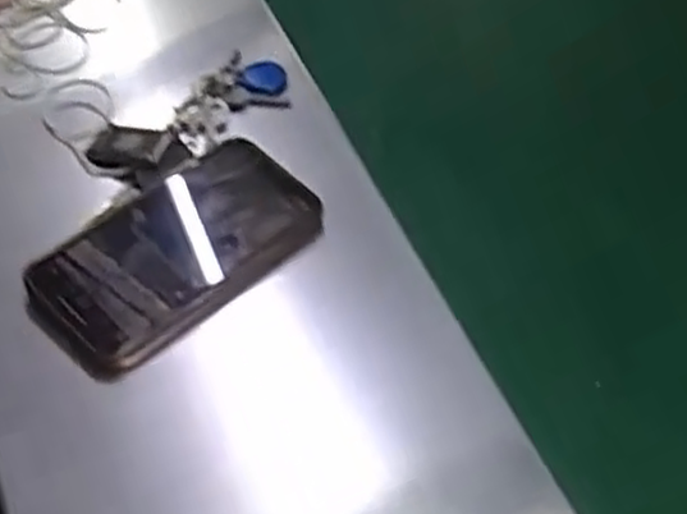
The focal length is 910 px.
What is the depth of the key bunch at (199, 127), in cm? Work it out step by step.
Edge pixels: (96, 169), (282, 66)
Real size parallel to the image plane ~ 12.5 cm
Size in pixels = sqrt((282 - 96)**2 + (169 - 66)**2) = 213 px
Depth = focal length * real size / size in pixels = 910 * 12.5 / 213 = 53.4 cm
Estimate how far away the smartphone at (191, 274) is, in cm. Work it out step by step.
Edge pixels: (52, 338), (288, 172)
Real size parallel to the image plane ~ 15.2 cm
Size in pixels = sqrt((288 - 52)**2 + (338 - 172)**2) = 289 px
Depth = focal length * real size / size in pixels = 910 * 15.2 / 289 = 47.9 cm
